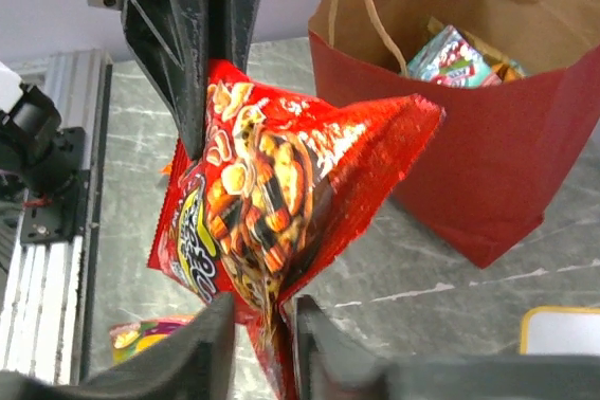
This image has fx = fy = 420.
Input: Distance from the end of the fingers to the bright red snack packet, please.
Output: 4.9 cm
